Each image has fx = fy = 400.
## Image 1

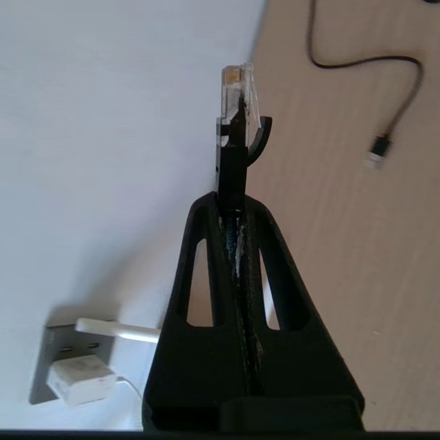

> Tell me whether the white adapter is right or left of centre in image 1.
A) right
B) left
B
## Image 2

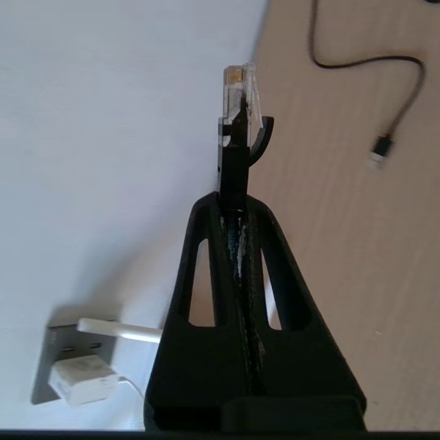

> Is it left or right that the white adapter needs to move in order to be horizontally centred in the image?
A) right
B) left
A
